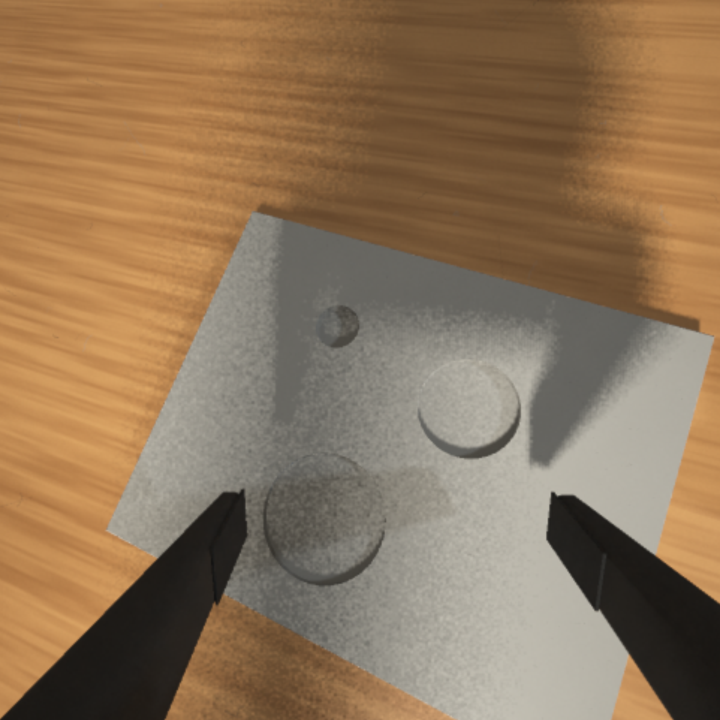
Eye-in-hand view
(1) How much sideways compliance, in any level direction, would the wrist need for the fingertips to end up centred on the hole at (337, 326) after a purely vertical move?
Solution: 70 mm
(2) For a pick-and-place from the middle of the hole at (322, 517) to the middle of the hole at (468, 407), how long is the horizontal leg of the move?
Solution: 64 mm
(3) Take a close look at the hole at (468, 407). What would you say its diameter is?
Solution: 35 mm
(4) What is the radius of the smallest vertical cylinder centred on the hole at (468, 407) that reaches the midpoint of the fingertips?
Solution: 41 mm
